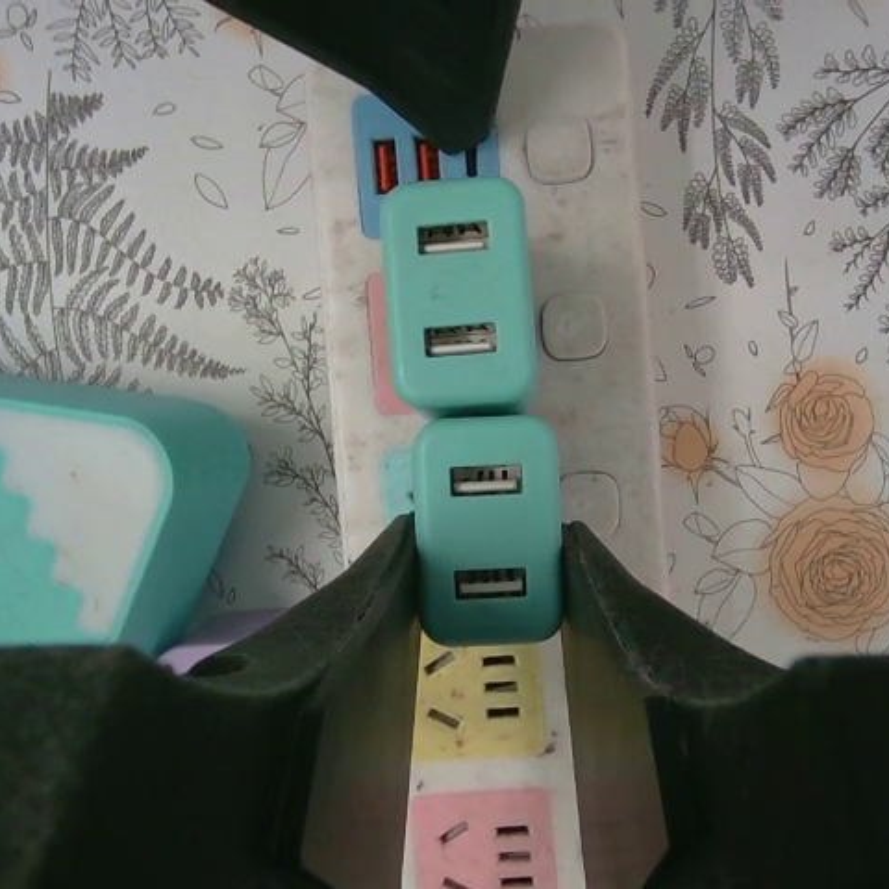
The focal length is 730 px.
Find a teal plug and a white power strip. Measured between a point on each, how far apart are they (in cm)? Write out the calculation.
Teal plug: pixel (484, 471), depth ≈ 12.6 cm
White power strip: pixel (565, 147), depth ≈ 17.0 cm
Gap in the image plane ≈ 7.6 cm
Depth gap = 17.0 - 12.6 = 4.4 cm
Distance = √(gap in the image plane² + depth gap²) = √(7.6² + 4.4²) = 8.8 cm
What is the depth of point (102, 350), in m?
0.205
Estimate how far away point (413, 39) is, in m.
0.135
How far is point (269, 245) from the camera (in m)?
0.203
